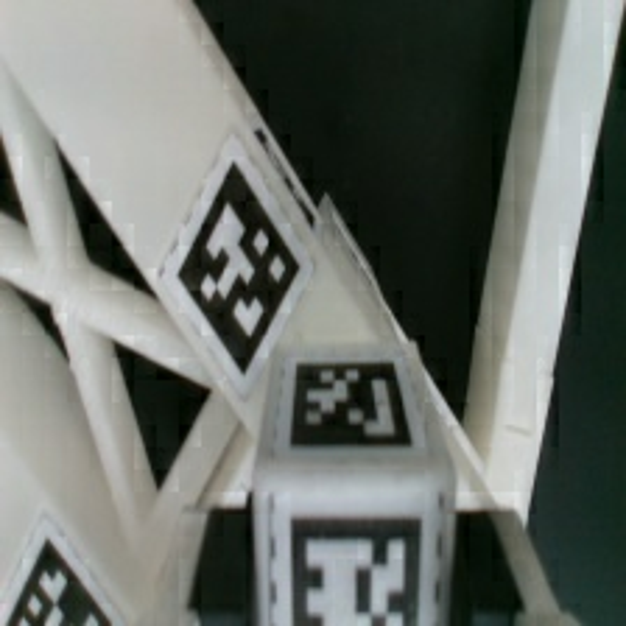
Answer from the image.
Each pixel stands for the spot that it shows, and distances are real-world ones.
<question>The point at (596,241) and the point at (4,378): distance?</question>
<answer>~23.2 centimetres.</answer>
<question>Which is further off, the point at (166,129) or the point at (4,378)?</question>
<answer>The point at (4,378).</answer>
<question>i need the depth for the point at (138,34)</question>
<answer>~9.9 centimetres.</answer>
